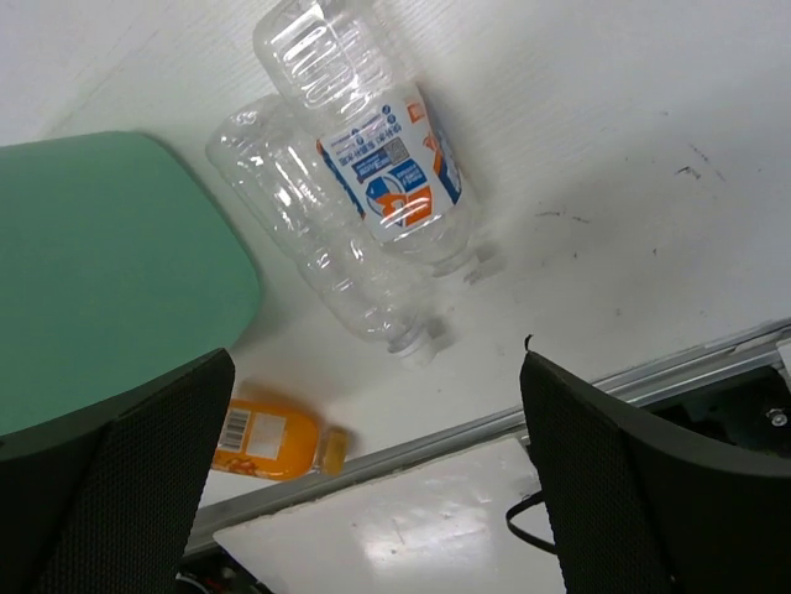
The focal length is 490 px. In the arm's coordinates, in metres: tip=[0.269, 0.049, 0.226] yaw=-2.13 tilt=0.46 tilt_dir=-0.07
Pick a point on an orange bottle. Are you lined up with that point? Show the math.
Orange bottle: pixel (276, 439)
Going straight down, the gripper lands at: (444, 213)
Gap right in the picture: about -0.136 m
Gap up in the picture: about -0.216 m
Picture right, in the arm's axes = (cos(yaw), sin(yaw)) = (cos(-2.13), sin(-2.13)) = (-0.531, -0.848)
Picture up, in the arm's axes = (-sin(yaw), cos(yaw)) = (0.848, -0.531)
Move = gap right * picture right + gap up * picture up = -0.136 * (-0.531, -0.848) + (-0.216) * (0.848, -0.531) = (-0.111, 0.230) m
New position = tip + move = (0.269, 0.049) + (-0.111, 0.230) = (0.158, 0.279) m
Distance to move = sqrt((-0.111)^2 + 0.230^2) = 0.255 m
Lined up (within 0.02 m)? 0.255 >= 0.02, so no
